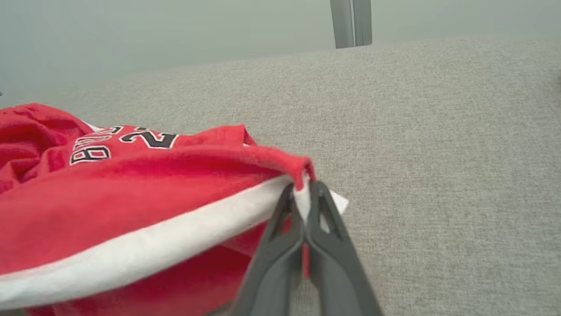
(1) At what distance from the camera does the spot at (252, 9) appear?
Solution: 25.5 inches
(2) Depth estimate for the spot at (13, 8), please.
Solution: 30.0 inches
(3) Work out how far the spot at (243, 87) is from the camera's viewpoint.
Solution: 12.9 inches
